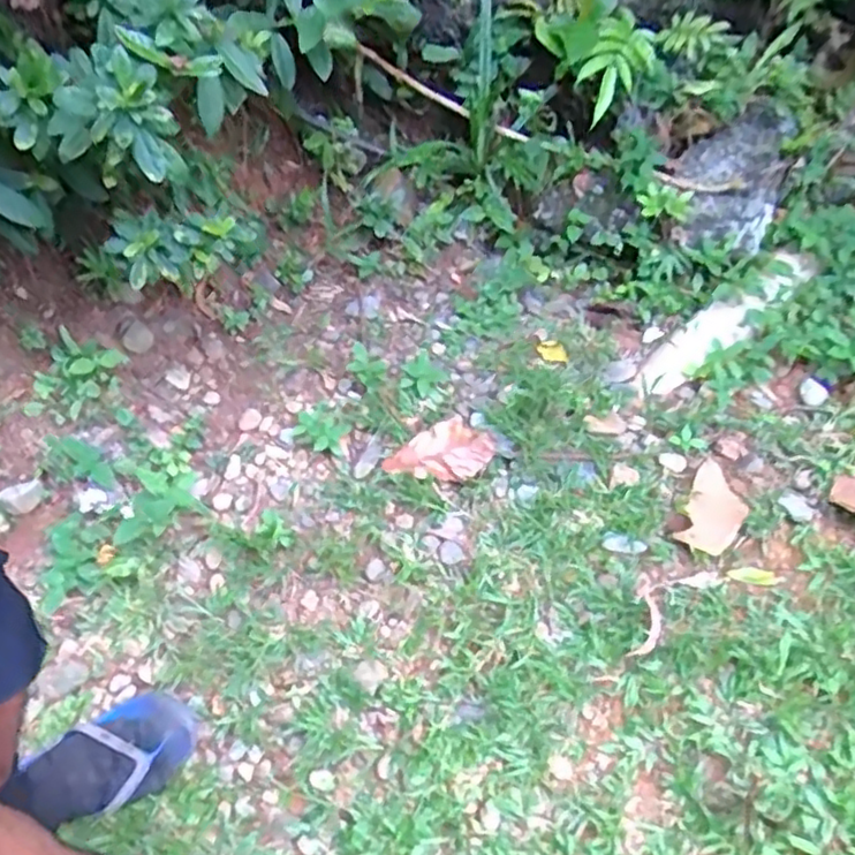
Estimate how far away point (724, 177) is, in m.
1.144
